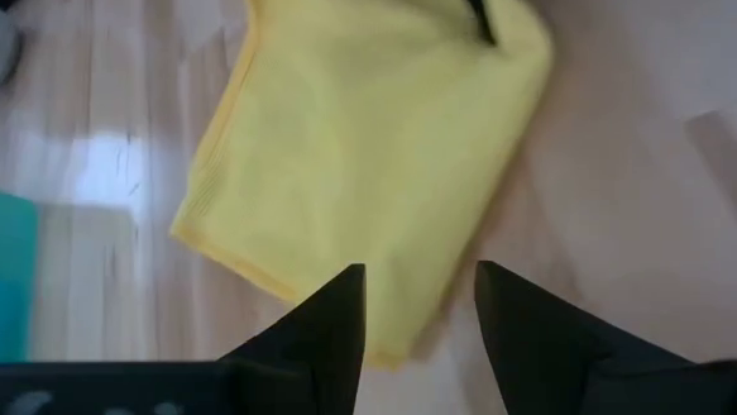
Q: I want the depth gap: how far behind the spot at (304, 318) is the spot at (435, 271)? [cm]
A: about 7.2 centimeters
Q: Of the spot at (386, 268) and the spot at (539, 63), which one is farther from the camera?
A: the spot at (386, 268)
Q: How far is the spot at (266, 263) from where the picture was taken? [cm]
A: about 18.7 centimeters
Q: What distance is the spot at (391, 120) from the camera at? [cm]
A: about 17.0 centimeters
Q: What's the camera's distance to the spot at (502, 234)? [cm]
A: about 13.8 centimeters
